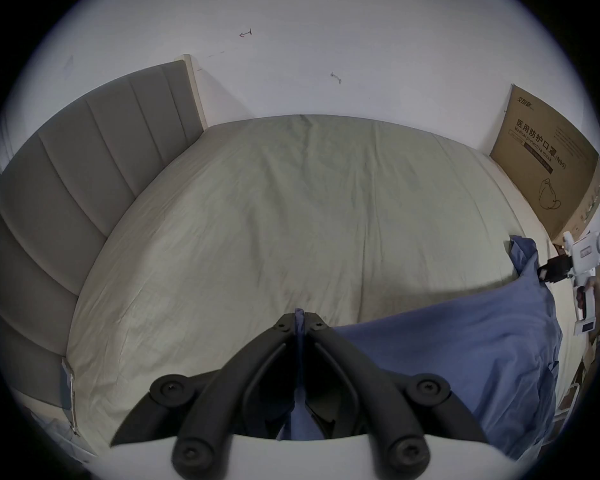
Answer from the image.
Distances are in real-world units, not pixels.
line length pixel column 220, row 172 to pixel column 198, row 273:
25.6 cm
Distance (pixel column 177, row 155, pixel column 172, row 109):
17.9 cm
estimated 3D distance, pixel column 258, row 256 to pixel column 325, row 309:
10.8 cm
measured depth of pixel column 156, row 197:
34.6 cm
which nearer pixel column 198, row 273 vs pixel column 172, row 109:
pixel column 198, row 273
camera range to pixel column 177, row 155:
51.3 cm
